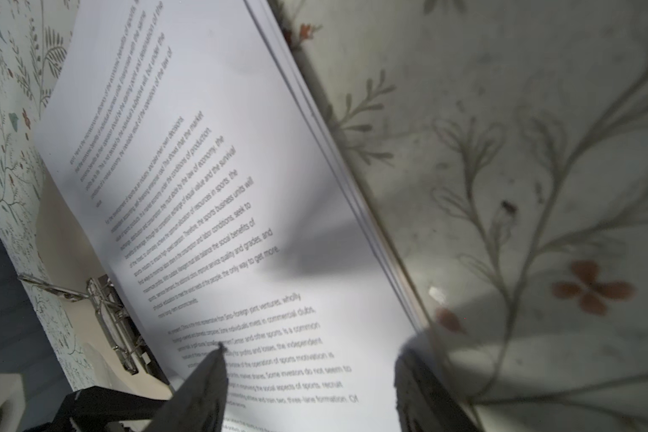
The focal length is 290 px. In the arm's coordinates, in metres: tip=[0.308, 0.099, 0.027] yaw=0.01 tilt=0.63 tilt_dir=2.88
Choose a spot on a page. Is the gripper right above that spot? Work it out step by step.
Page: at (188, 162)
Going straight down, the gripper lands at: (337, 333)
Offset right in the picture ~ -0.071 m
Offset up in the picture ~ 0.056 m
Picture right, in the arm's axes = (cos(yaw), sin(yaw)) = (cos(0.01), sin(0.01)) = (1.000, 0.010)
Picture up, in the arm's axes = (-sin(yaw), cos(yaw)) = (-0.010, 1.000)
Move = offset right * picture right + offset up * picture up = -0.071 * (1.000, 0.010) + 0.056 * (-0.010, 1.000) = (-0.072, 0.055) m
Target = tip + move = (0.308, 0.099) + (-0.072, 0.055) = (0.236, 0.154) m
Distance to move = sqrt((-0.072)**2 + 0.055**2) = 0.091 m
Lined up (within 0.02 m)? 0.091 >= 0.02, so no
